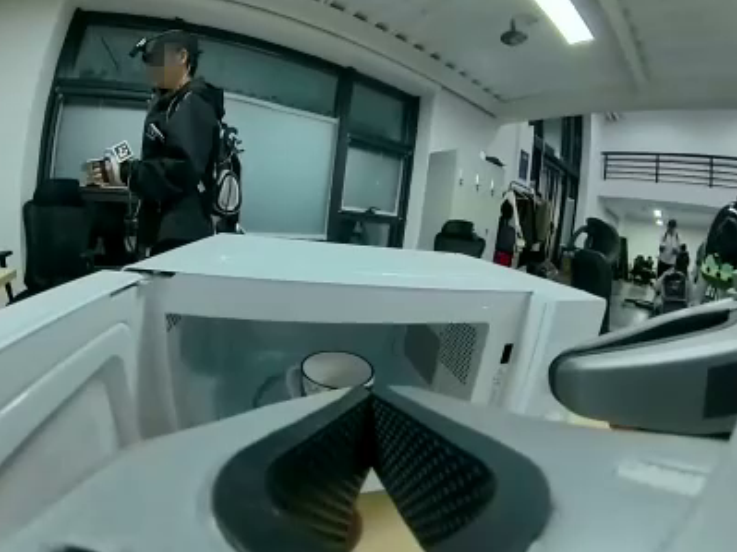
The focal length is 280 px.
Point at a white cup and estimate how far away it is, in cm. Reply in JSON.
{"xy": [326, 372], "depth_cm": 28.5}
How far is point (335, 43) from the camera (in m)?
2.175
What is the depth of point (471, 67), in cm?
264.2
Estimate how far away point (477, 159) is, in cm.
268.7
